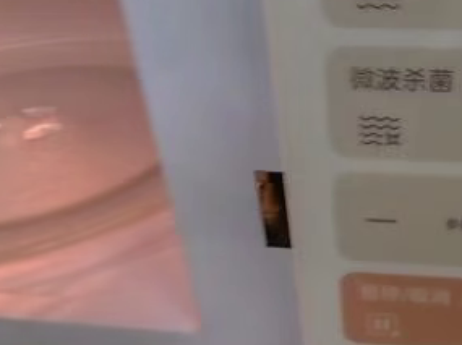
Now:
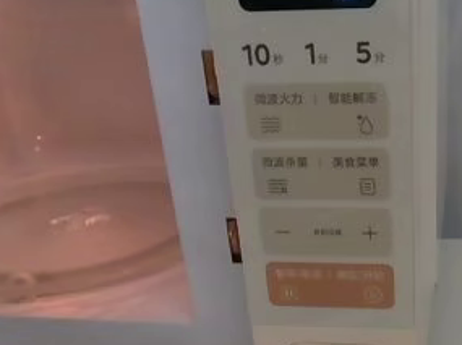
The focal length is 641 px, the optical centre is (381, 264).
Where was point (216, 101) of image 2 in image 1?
out of view
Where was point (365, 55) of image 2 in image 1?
out of view
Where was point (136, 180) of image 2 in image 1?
[103, 64]
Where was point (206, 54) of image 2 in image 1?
out of view
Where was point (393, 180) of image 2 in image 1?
out of view
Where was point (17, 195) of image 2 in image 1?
out of view
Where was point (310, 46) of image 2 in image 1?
out of view
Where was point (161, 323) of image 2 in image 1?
[146, 334]
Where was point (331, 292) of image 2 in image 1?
out of view
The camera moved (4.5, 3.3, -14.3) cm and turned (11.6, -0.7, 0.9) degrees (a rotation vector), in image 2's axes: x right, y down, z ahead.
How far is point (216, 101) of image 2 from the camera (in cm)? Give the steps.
Match in image 1: out of view, so can't triangulate
Estimated depth ~ 26.1 cm
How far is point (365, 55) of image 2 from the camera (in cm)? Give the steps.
Match in image 1: out of view, so can't triangulate
Estimated depth ~ 24.4 cm
